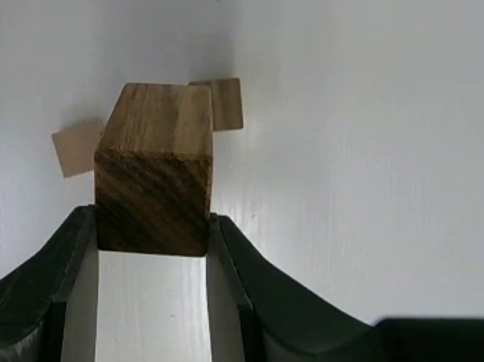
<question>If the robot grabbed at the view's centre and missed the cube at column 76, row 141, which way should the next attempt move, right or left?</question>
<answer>left</answer>
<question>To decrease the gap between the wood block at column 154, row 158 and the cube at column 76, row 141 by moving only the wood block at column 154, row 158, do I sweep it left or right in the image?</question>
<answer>left</answer>
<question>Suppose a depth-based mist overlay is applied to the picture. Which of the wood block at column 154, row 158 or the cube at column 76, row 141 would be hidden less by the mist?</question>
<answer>the wood block</answer>
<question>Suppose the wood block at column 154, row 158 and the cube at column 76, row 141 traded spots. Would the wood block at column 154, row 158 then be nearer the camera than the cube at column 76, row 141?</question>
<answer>no</answer>
